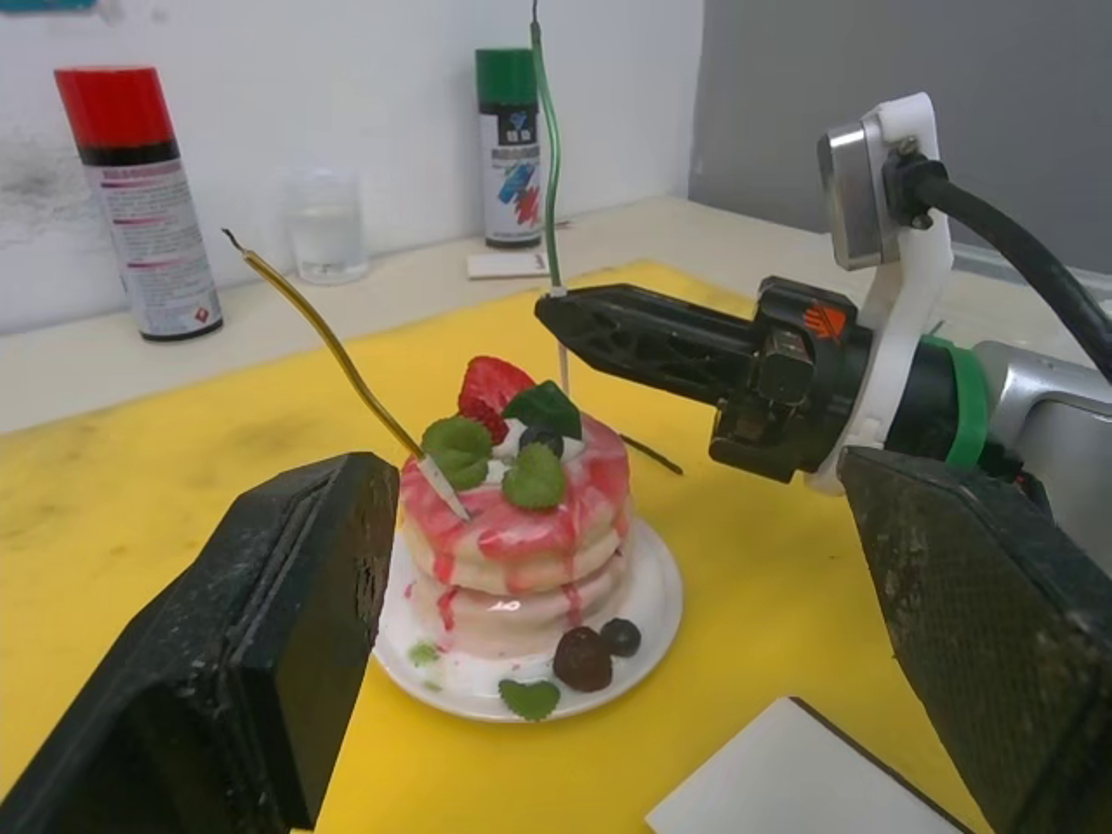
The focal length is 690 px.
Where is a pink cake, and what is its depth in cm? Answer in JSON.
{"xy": [511, 577], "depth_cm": 21.8}
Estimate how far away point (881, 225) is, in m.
0.189
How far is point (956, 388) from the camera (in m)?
0.201
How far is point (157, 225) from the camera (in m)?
0.485
